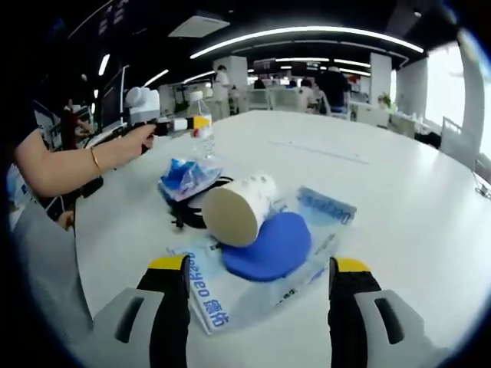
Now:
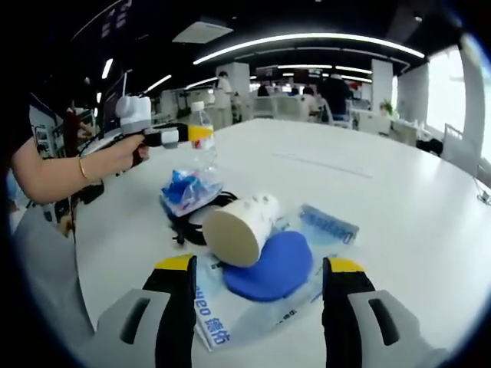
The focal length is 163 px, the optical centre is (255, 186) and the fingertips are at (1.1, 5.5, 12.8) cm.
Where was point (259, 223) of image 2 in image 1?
[257, 199]
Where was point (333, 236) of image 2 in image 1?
[331, 217]
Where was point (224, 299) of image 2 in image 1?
[223, 280]
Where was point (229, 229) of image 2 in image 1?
[228, 207]
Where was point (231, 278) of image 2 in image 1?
[230, 258]
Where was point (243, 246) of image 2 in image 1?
[241, 225]
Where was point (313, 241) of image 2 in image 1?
[311, 222]
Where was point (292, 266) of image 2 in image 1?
[291, 246]
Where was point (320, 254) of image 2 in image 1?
[318, 235]
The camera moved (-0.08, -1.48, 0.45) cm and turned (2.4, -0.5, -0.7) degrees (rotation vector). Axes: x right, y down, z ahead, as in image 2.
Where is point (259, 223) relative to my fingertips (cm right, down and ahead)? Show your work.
Match in image 1: (257, 199)
Lens distortion: small
Without the rotation = (257, 199) rotated by (-2.4, 0.5, 0.7) degrees = (258, 206)
Shift in y = 206 - 223 = -17 px
Pixels from centre = 206 - 186 = 20 px
Depth = (focal length * move down - pixels from centre * move ahead) / shift = (163 * (-1.48) - 20 * 0.45) / (-17) = (-241.24 - 9) / (-17) = -250.24 / (-17) = 14.7 cm
Right of the camera = (x - centre x) * depth / focal length = (259 - 255) * 14.7 / 163 = 0.4 cm
Down from the camera = (y - centre y) * depth / focal length = (223 - 186) * 14.7 / 163 = 3.3 cm
From the fingertips = (right, down, depth) - fingertips = (0.4, 3.3, 14.7) - (1.1, 5.5, 12.8) = (-0.7, -2.2, 1.9) cm
Between the fingers? no
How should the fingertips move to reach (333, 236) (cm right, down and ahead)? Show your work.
Match in image 1: (331, 217)
Lens distortion: too large to triangulate
Depth: about 18.6 cm
Right of the camera: about 10.0 cm
Down from the camera: about 6.5 cm
From the fingertips = (right, down, depth) - fingertips = (10.0, 6.5, 18.6) - (1.1, 5.5, 12.8) = (8.9, 1.0, 5.8) cm
Between the fingers? no
